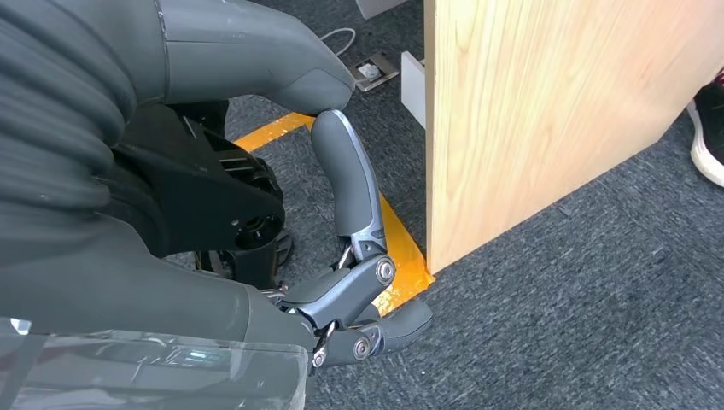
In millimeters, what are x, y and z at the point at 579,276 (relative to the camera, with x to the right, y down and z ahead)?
(445, 136, 744)

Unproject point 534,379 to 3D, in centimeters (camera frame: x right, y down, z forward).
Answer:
(31.6, 31.0, 66.5)

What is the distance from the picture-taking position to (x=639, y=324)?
2.252 feet

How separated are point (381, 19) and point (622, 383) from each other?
123.7 cm

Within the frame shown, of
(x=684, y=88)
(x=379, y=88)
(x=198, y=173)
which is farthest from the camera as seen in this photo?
(x=379, y=88)

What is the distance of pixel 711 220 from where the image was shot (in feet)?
2.51

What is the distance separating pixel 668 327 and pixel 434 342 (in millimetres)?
434

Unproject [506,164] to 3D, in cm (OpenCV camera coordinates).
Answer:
(21.9, -6.8, 55.2)

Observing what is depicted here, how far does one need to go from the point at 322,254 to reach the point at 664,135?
875 millimetres

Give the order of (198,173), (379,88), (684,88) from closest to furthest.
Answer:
(198,173) → (684,88) → (379,88)

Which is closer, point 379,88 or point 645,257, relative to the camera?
point 645,257

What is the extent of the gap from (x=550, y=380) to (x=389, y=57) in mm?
981

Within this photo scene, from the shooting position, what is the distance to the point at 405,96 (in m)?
1.02

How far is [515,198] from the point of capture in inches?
26.87

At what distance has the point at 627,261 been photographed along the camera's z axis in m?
0.75

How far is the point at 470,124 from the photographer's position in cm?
42.3

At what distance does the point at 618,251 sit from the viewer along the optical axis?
75.8 cm

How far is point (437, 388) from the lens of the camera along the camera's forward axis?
680mm

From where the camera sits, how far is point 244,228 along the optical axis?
37.2 centimetres

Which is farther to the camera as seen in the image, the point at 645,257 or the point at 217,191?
the point at 645,257

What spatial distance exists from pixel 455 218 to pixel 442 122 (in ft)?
0.83

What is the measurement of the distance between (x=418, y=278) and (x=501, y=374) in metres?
0.24

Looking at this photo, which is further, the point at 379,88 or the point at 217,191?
the point at 379,88
